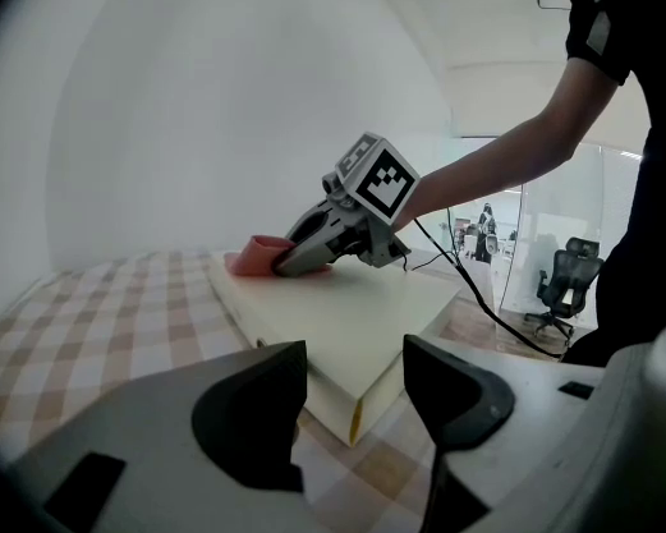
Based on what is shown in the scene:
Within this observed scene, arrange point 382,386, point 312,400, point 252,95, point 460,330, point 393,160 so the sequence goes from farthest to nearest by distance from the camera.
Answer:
point 252,95 → point 460,330 → point 393,160 → point 312,400 → point 382,386

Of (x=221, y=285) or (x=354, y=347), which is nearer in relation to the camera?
(x=354, y=347)

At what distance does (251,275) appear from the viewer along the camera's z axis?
9.24 inches

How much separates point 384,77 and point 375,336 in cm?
132.1

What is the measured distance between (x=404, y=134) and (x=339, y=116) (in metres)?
0.628

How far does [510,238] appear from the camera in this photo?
1.903 meters

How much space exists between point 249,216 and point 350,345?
595 mm

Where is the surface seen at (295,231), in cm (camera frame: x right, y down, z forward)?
(-5.2, -4.7, 26.4)

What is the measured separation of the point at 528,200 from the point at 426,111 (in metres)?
1.814

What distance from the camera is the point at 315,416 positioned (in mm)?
128

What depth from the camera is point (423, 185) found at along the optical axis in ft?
0.733

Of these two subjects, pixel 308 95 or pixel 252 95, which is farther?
pixel 308 95

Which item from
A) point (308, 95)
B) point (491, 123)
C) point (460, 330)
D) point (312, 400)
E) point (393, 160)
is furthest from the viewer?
point (491, 123)

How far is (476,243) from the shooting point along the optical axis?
7.431 feet

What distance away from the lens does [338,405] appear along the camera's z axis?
100 mm

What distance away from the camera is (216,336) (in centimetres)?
21.2

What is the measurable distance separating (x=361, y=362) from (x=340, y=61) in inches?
41.66

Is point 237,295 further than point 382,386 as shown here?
Yes

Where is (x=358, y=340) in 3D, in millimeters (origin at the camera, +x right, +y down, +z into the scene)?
(18, 54, 136)

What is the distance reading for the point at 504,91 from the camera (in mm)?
1325

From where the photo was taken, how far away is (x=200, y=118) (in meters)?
0.396

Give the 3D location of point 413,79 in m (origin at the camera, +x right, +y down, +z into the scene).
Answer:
(0.559, -1.372, 0.951)

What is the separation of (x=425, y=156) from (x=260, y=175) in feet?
4.567
